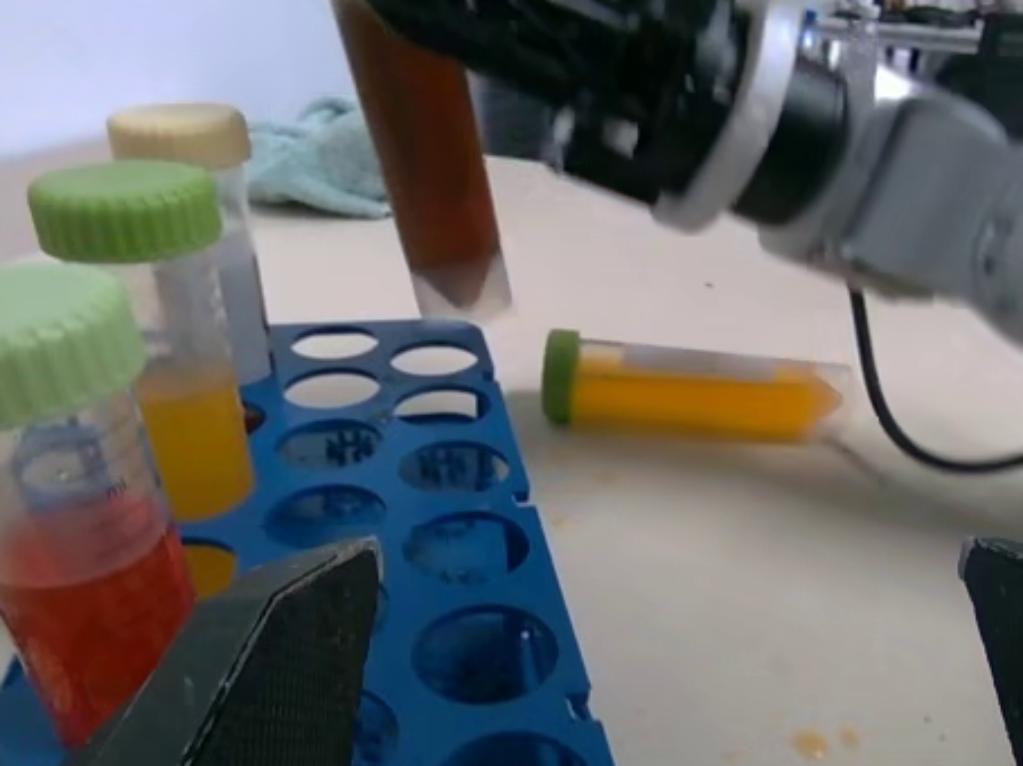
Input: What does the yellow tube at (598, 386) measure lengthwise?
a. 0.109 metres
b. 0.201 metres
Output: a. 0.109 metres
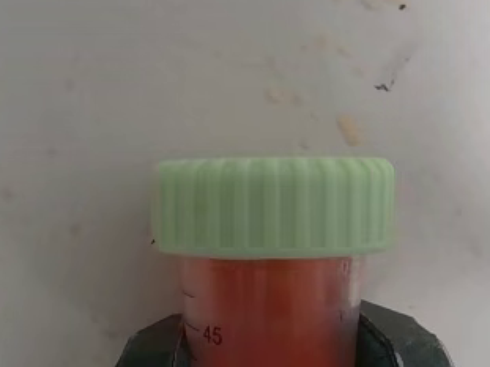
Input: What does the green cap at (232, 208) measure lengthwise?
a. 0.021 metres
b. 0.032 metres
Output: b. 0.032 metres
